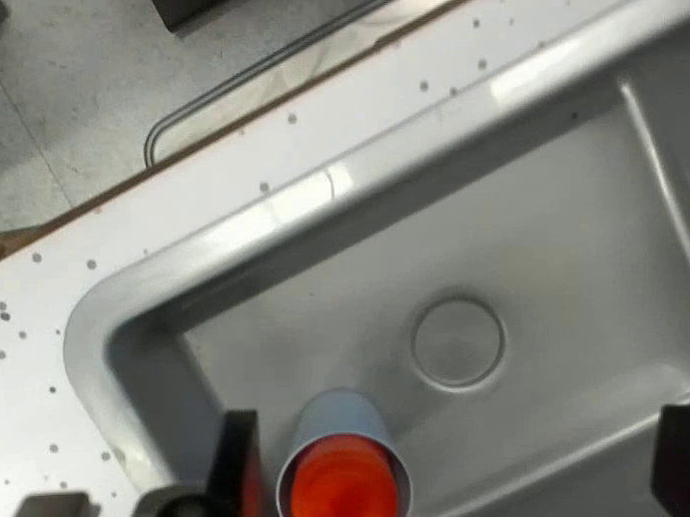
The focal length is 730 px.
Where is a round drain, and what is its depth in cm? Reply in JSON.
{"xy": [456, 343], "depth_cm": 31.4}
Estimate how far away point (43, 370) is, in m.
0.249
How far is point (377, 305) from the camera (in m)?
0.310
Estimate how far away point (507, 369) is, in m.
0.316
